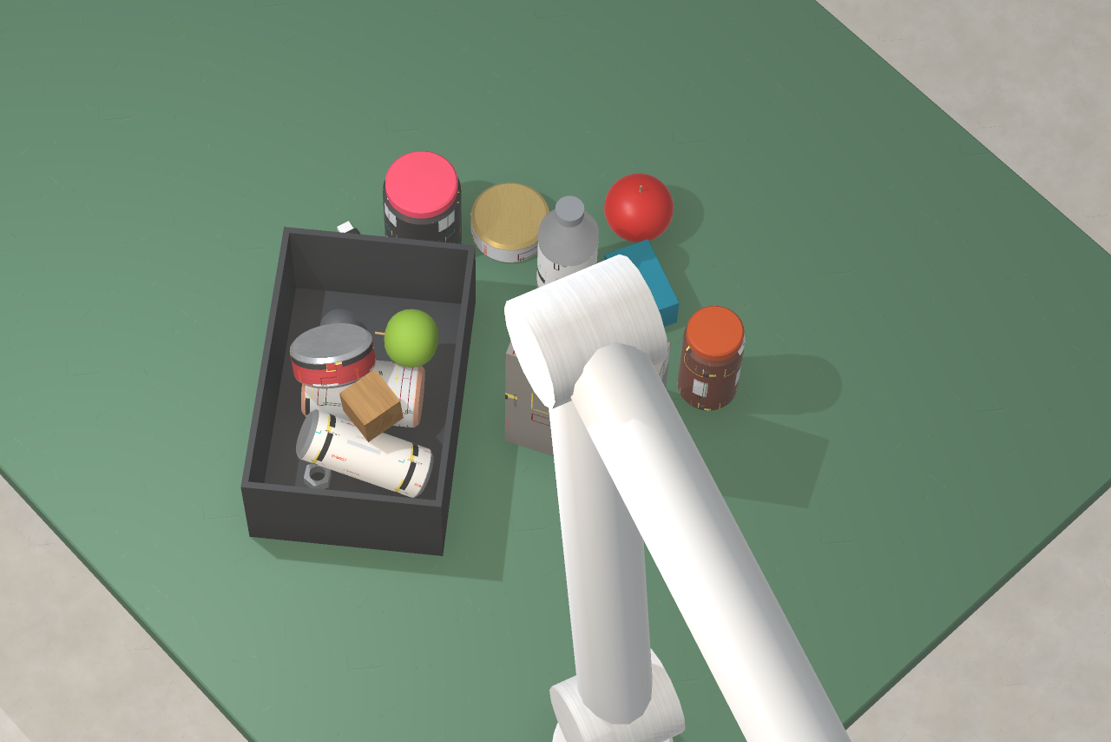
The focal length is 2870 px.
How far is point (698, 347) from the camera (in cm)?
292.4
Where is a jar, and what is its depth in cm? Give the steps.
Position in the image: (711, 358)
Edges: (681, 354), (741, 361)
Apparent size = sqrt((741 - 681)**2 + (361 - 354)**2) = 60 px
Real size ~ 6.1 cm
Distance = focal length * real size / apparent size = 2870 * 6.1 / 60 = 291.8 cm
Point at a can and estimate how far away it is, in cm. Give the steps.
Position in the image: (363, 456)
Edges: (300, 431), (428, 475)
Apparent size = sqrt((428 - 300)**2 + (475 - 431)**2) = 135 px
Real size ~ 13.9 cm
Distance = focal length * real size / apparent size = 2870 * 13.9 / 135 = 295.5 cm
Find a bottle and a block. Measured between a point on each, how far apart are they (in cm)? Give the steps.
Bottle: at (566, 241), depth ~ 297.3 cm
Block: at (371, 405), depth ~ 288.7 cm
Offset across the image ~ 25.8 cm
Depth offset = 297.3 - 288.7 = 8.6 cm
Total distance = sqrt(offset across the image**2 + depth offset**2) = sqrt(25.8**2 + 8.6**2) = 27.2 cm
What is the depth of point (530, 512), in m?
2.973
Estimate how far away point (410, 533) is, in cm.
290.5
